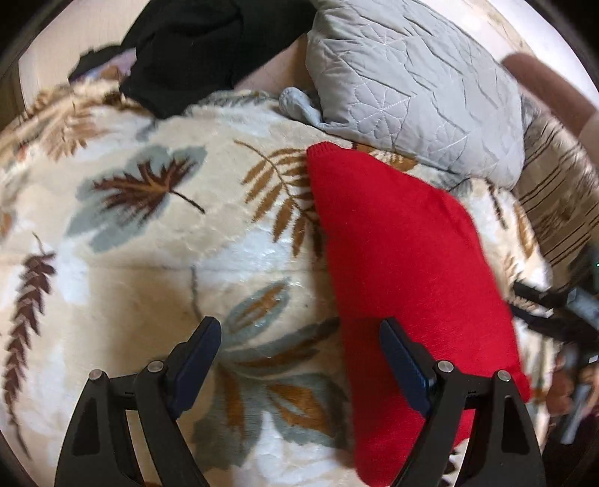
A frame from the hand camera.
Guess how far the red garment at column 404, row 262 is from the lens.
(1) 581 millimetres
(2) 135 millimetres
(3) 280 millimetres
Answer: 2
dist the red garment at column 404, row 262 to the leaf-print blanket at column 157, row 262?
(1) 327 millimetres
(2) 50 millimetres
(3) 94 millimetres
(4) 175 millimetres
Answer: 4
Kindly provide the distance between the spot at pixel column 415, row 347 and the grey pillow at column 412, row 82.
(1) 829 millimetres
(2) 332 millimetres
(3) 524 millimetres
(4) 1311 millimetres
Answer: 2
